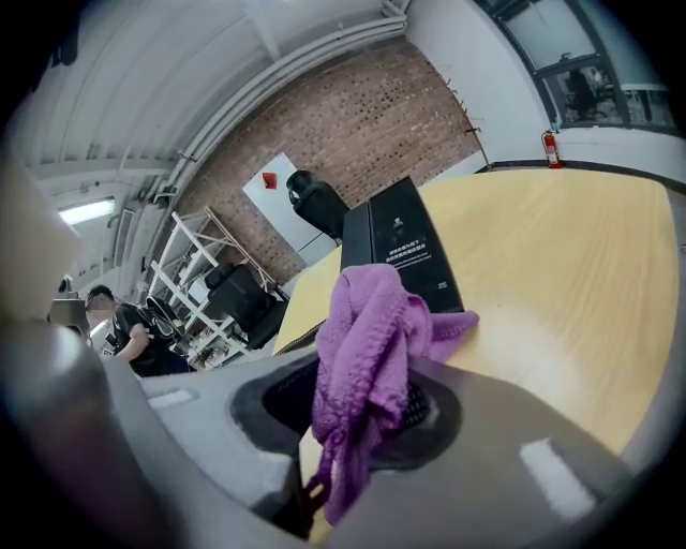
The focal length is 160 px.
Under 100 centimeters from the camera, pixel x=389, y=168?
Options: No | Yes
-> No
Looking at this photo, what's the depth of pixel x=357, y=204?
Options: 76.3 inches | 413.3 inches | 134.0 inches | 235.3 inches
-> 76.3 inches
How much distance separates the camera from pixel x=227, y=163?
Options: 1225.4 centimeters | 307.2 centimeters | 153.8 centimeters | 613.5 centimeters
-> 153.8 centimeters
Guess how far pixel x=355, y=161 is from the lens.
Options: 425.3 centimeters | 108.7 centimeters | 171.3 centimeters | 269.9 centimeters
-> 171.3 centimeters
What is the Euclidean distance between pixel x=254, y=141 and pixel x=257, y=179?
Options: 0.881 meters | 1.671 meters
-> 0.881 meters
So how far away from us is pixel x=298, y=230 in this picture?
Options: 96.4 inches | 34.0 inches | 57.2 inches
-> 57.2 inches
